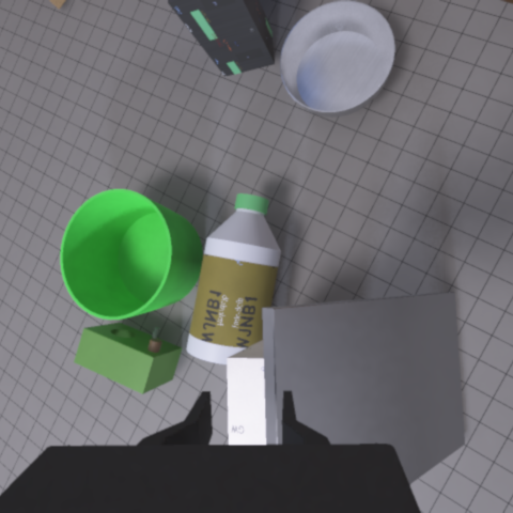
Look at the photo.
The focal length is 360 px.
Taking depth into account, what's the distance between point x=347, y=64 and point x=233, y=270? Approx. 22.9 centimeters.
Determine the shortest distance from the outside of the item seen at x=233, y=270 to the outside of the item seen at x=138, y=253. Approx. 1.8 centimeters.
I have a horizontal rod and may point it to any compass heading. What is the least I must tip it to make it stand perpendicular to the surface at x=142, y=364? Approx. 90°.
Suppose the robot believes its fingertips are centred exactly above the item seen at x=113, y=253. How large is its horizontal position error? Approx. 19.4 centimeters.
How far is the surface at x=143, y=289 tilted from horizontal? Approx. 0°.
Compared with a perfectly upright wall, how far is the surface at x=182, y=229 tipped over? Approx. 6°.
